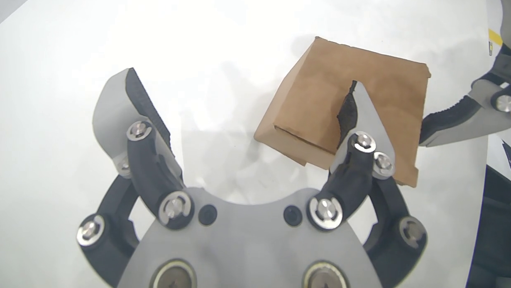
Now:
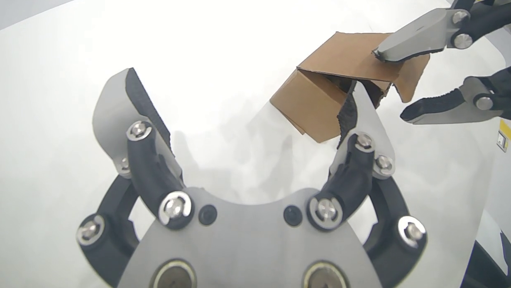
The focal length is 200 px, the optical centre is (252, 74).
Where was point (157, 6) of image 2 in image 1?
[43, 43]
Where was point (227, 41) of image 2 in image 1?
[145, 59]
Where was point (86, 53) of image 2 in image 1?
out of view
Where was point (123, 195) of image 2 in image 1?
on the gripper
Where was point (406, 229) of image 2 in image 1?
on the gripper
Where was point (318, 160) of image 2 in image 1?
[290, 174]
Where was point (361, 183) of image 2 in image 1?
on the gripper
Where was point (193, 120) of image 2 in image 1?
hidden
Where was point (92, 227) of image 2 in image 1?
on the gripper
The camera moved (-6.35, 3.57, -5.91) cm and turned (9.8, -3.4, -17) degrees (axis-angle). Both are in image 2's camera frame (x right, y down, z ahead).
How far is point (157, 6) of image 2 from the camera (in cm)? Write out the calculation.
Same point in image 1: (43, 43)
Lens distortion: too large to triangulate
Estimated depth ~ 28.1 cm
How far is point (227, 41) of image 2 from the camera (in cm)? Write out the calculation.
Same point in image 1: (145, 59)
Lens distortion: small
Without the rotation = (145, 59) rotated by (-9.8, 3.4, 17) degrees = (164, 65)
Parallax in x = 164 - 227 = -63 px
Pixels from centre = 164 - 252 = -88 px
Depth = (focal length * move right - pixels from centre * move ahead) / parallax = (200 * (-6.35) - (-88) * (-5.91)) / (-63) = (-1270 - 520.08) / (-63) = -1790.08 / (-63) = 28.4 cm
